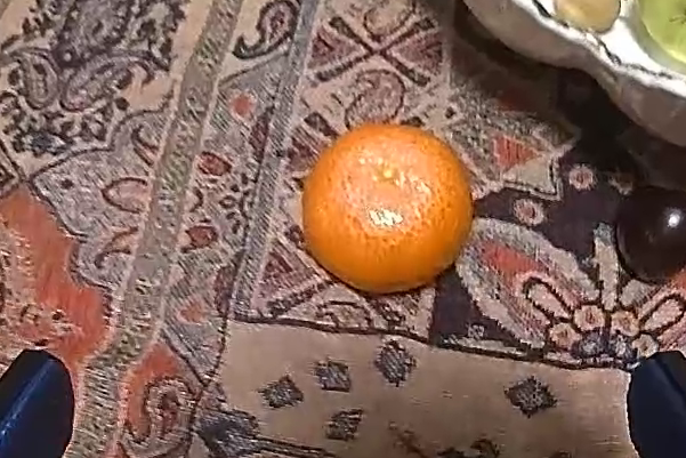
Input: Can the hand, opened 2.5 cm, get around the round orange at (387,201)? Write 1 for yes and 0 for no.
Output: 0
